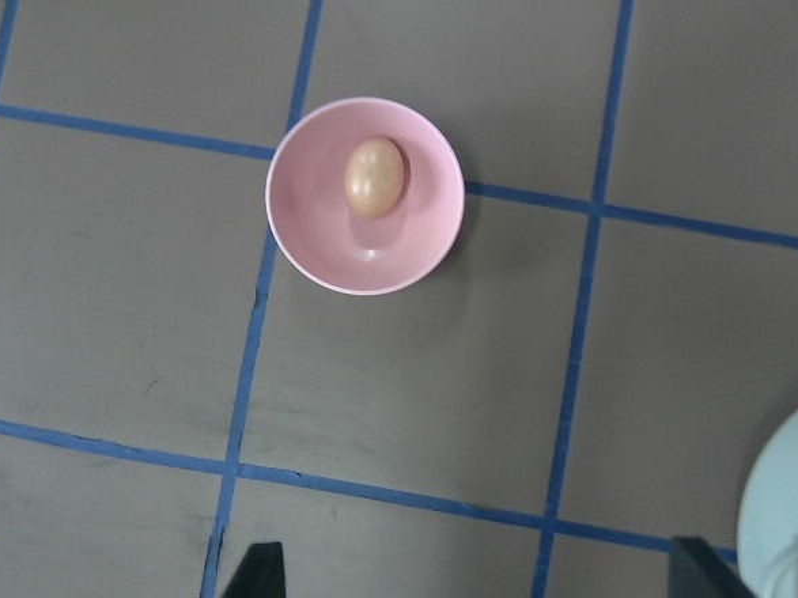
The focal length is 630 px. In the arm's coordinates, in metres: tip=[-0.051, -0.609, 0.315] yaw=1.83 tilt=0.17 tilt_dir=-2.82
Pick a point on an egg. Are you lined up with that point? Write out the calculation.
Egg: pixel (374, 166)
Where the gripper would land: (444, 432)
Error right in the image ≈ -0.047 m
Error up in the image ≈ 0.192 m
Image right, in the arm's axes = (cos(yaw), sin(yaw)) = (cos(1.83), sin(1.83)) = (-0.256, 0.967)
Image up, in the arm's axes = (-sin(yaw), cos(yaw)) = (-0.967, -0.256)
Move = error right · image right + error up · image up = -0.047 · (-0.256, 0.967) + 0.192 · (-0.967, -0.256) = (-0.174, -0.095) m
Goal = tip + move = (-0.051, -0.609) + (-0.174, -0.095) = (-0.225, -0.704) m
Distance to move = √((-0.174)² + (-0.095)²) = 0.198 m
Lined up (within 0.02 m)? 0.198 ≥ 0.02, so no
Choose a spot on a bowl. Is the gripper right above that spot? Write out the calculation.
Bowl: pixel (354, 254)
Where the gripper would land: (444, 432)
Error right in the image ≈ -0.066 m
Error up in the image ≈ 0.134 m
Image right, in the arm's axes = (cos(yaw), sin(yaw)) = (cos(1.83), sin(1.83)) = (-0.256, 0.967)
Image up, in the arm's axes = (-sin(yaw), cos(yaw)) = (-0.967, -0.256)
Move = error right · image right + error up · image up = -0.066 · (-0.256, 0.967) + 0.134 · (-0.967, -0.256) = (-0.113, -0.098) m
Goal = tip + move = (-0.051, -0.609) + (-0.113, -0.098) = (-0.164, -0.707) m
Distance to move = √((-0.113)² + (-0.098)²) = 0.150 m
Lined up (within 0.02 m)? 0.150 ≥ 0.02, so no
